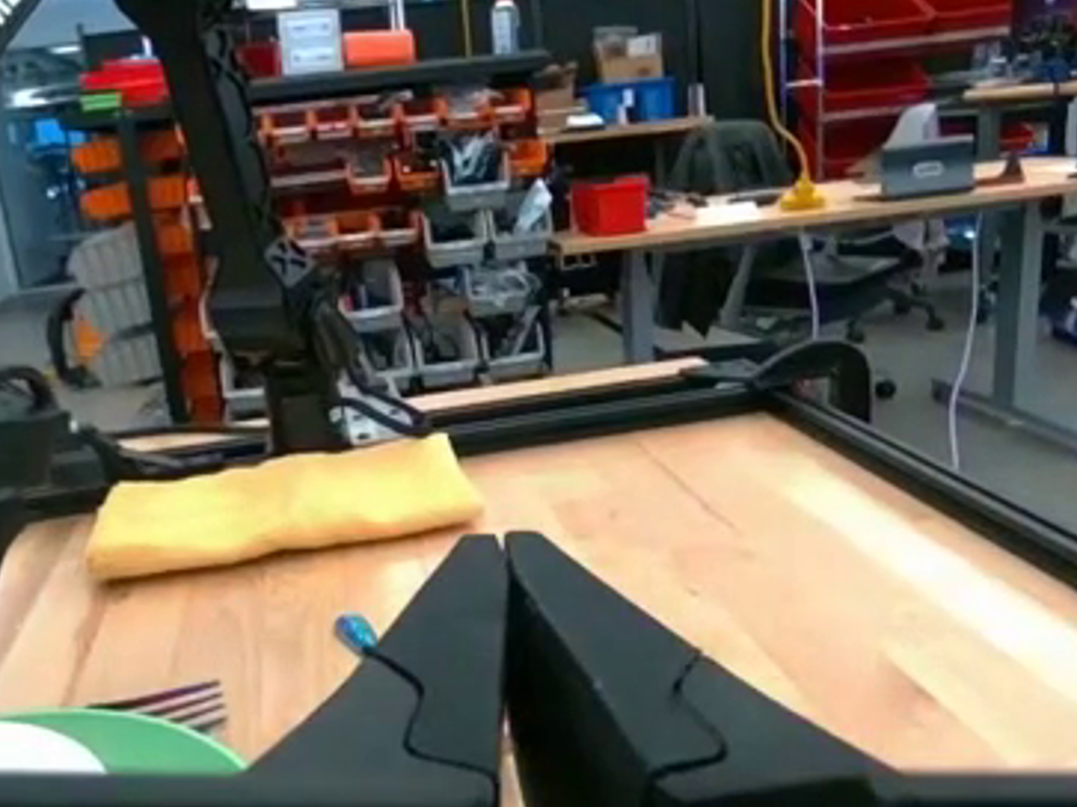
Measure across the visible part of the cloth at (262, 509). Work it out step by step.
True size ≈ 24.5 cm
Edges: (89, 537), (467, 477)
Size in pixels = √((467 − 89)² + (537 − 477)²) = 383 px
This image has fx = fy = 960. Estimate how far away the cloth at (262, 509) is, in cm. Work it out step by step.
Distance from the camera = focal length × true size ÷ size in pixels = 960 × 24.5 ÷ 383 = 61.4 cm
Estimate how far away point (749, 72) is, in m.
4.301
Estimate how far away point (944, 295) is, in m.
4.113
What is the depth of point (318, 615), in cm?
52.5
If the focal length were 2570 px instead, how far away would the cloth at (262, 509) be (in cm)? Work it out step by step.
Distance from the camera = focal length × true size ÷ size in pixels = 2570 × 24.5 ÷ 383 = 164.4 cm
